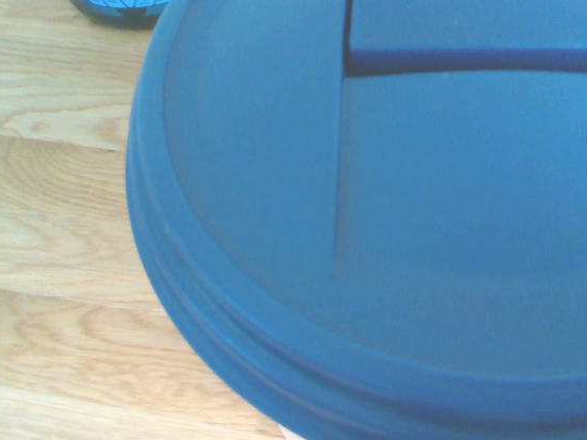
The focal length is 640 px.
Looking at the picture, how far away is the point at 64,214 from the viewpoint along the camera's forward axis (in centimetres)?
37.3

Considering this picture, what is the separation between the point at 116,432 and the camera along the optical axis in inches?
12.20

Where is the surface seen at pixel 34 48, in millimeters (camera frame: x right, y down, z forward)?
(-176, -117, 439)

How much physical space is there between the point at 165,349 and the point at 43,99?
193 mm

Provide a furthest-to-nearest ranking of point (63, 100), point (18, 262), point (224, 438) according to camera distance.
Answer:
point (63, 100)
point (18, 262)
point (224, 438)

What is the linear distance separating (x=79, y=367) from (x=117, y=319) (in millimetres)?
30

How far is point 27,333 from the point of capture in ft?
1.109

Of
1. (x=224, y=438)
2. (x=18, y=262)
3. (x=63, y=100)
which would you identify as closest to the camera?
(x=224, y=438)

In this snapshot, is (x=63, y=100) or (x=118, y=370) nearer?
(x=118, y=370)

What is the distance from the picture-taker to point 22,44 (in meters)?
0.441

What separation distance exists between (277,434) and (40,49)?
11.92 inches

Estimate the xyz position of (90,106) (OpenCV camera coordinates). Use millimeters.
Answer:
(-129, -73, 411)

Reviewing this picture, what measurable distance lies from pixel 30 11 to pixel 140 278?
23.3 centimetres

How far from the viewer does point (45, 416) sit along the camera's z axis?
1.038ft

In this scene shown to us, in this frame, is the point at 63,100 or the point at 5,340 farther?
the point at 63,100

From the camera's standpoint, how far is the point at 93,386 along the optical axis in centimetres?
32.2

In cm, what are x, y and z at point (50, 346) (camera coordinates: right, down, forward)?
(-12.5, 6.5, 33.4)

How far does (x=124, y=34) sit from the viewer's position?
0.440m

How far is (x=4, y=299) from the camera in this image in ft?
1.145

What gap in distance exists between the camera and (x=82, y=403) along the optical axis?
318 mm

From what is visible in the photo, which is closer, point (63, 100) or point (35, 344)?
point (35, 344)

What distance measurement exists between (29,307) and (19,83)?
0.161 metres

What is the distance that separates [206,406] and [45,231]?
0.141 meters
